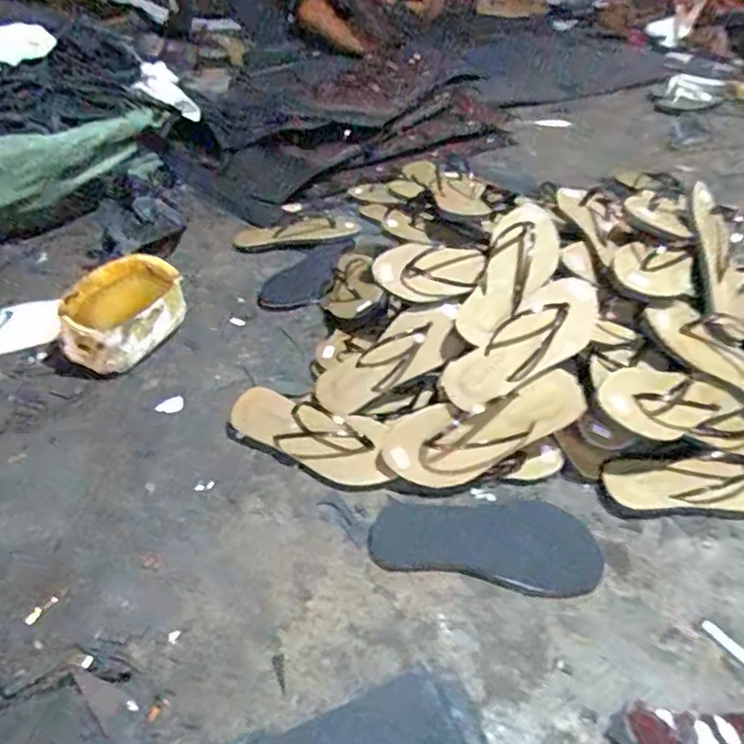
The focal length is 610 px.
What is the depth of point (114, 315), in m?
0.899
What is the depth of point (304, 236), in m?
1.222
